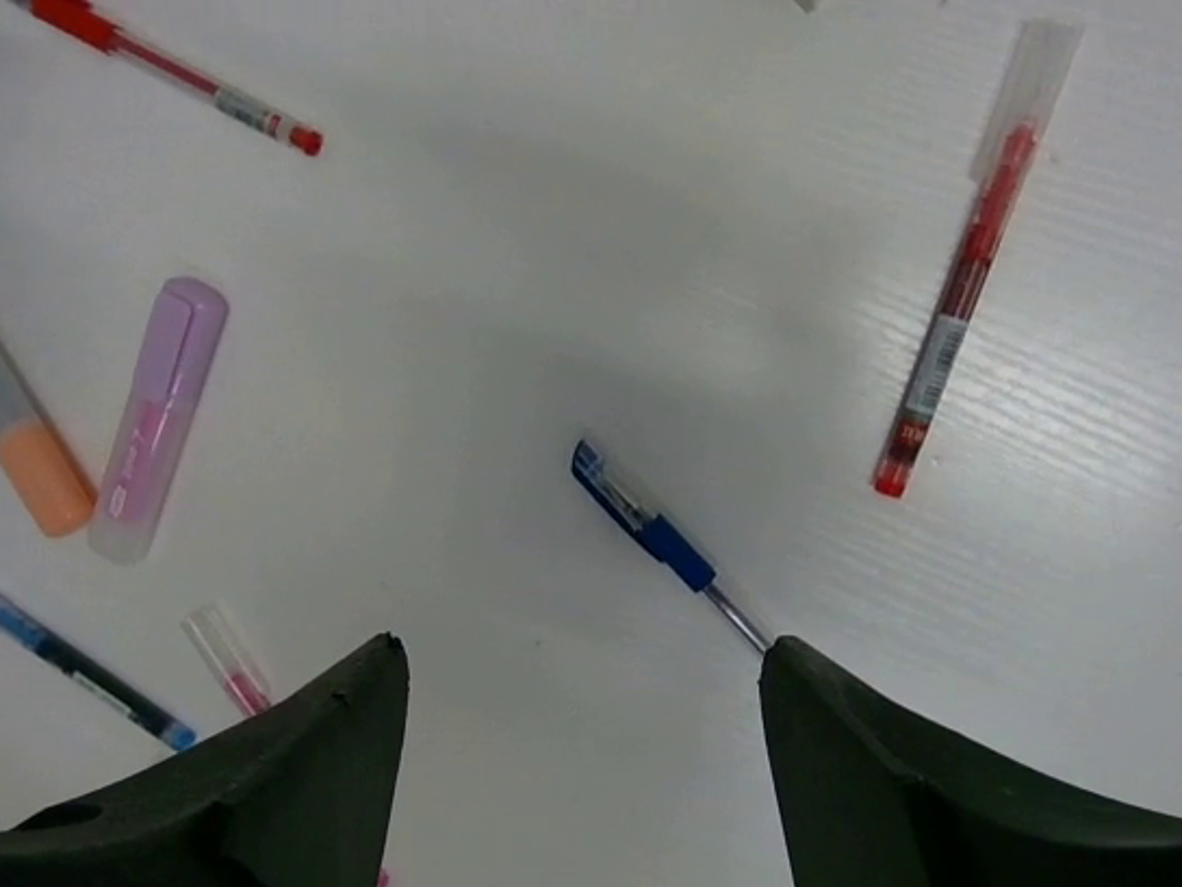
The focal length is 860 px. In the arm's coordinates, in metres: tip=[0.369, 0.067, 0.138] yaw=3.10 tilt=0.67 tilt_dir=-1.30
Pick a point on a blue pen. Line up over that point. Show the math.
Blue pen: at (649, 525)
Where the gripper would land: (691, 497)
Error right in the image ≈ -0.014 m
Error up in the image ≈ -0.010 m
Image right, in the arm's axes = (cos(yaw), sin(yaw)) = (cos(3.10), sin(3.10)) = (-0.999, 0.042)
Image up, in the arm's axes = (-sin(yaw), cos(yaw)) = (-0.042, -0.999)
Move = error right * image right + error up * image up = -0.014 * (-0.999, 0.042) + (-0.010) * (-0.042, -0.999) = (0.014, 0.009) m
Goal = tip + move = (0.369, 0.067) + (0.014, 0.009) = (0.383, 0.076) m
Length of the move = sqrt(0.014^2 + 0.009^2) = 0.017 m
Lined up before moving (within 0.02 m)? 0.017 < 0.02, so yes
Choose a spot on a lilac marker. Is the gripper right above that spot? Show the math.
Lilac marker: at (185, 319)
Where the gripper would land: (691, 497)
Error right in the image ≈ -0.180 m
Error up in the image ≈ 0.062 m
Image right, in the arm's axes = (cos(yaw), sin(yaw)) = (cos(3.10), sin(3.10)) = (-0.999, 0.042)
Image up, in the arm's axes = (-sin(yaw), cos(yaw)) = (-0.042, -0.999)
Move = error right * image right + error up * image up = -0.180 * (-0.999, 0.042) + 0.062 * (-0.042, -0.999) = (0.177, -0.069) m
Goal = tip + move = (0.369, 0.067) + (0.177, -0.069) = (0.546, -0.002) m
Length of the move = sqrt(0.177^2 + (-0.069)^2) = 0.190 m
Lined up (within 0.02 m)? 0.190 >= 0.02, so no
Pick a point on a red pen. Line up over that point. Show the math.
Red pen: at (1048, 44)
Where the gripper would land: (691, 497)
Error right in the image ≈ 0.099 m
Error up in the image ≈ 0.135 m
Image right, in the arm's axes = (cos(yaw), sin(yaw)) = (cos(3.10), sin(3.10)) = (-0.999, 0.042)
Image up, in the arm's axes = (-sin(yaw), cos(yaw)) = (-0.042, -0.999)
Move = error right * image right + error up * image up = 0.099 * (-0.999, 0.042) + 0.135 * (-0.042, -0.999) = (-0.105, -0.131) m
Goal = tip + move = (0.369, 0.067) + (-0.105, -0.131) = (0.264, -0.064) m
Length of the move = sqrt((-0.105)^2 + (-0.131)^2) = 0.168 m
Lined up before moving (within 0.02 m)? 0.168 >= 0.02, so no
